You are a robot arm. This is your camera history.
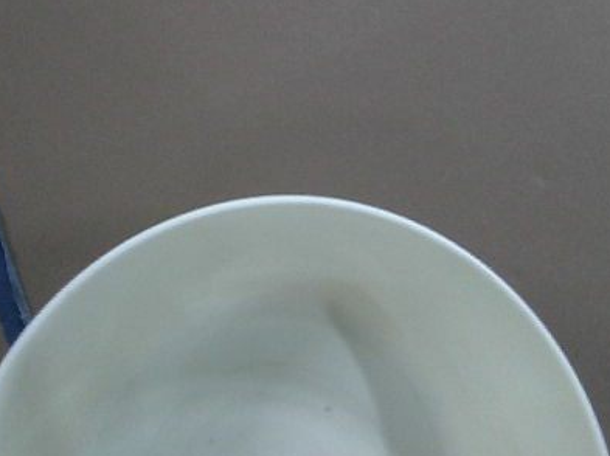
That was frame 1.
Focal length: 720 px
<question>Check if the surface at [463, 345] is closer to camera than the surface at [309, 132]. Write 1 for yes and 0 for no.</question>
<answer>1</answer>
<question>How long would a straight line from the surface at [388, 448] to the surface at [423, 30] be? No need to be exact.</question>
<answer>Close to 12cm.</answer>
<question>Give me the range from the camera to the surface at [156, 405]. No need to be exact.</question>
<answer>Depth: 17cm.</answer>
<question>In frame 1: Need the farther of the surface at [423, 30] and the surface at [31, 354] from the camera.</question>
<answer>The more distant is the surface at [423, 30].</answer>
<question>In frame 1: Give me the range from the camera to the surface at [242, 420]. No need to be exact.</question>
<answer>The camera is 17cm from the surface at [242, 420].</answer>
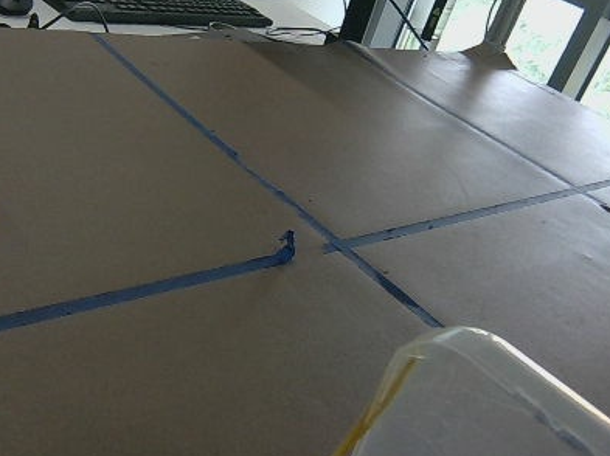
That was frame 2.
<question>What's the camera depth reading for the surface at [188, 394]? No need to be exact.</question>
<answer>Roughly 36cm from the viewpoint.</answer>
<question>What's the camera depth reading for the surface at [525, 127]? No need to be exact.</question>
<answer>The depth is 99cm.</answer>
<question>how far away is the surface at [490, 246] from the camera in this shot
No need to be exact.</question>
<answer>Somewhere near 63cm.</answer>
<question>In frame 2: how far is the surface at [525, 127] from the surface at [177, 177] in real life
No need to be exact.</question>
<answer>That's roughly 60cm.</answer>
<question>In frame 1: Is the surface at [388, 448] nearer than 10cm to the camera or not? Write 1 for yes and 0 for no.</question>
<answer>0</answer>
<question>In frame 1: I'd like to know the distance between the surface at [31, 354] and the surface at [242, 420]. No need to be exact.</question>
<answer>I get 6cm.</answer>
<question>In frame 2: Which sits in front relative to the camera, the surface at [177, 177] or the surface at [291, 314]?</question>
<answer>The surface at [291, 314], by the look of it.</answer>
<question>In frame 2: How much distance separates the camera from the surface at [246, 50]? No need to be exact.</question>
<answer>89cm or so.</answer>
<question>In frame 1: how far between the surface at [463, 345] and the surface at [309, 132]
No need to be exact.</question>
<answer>Straight line: 7cm.</answer>
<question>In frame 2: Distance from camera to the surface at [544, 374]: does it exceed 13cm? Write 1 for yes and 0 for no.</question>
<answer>1</answer>
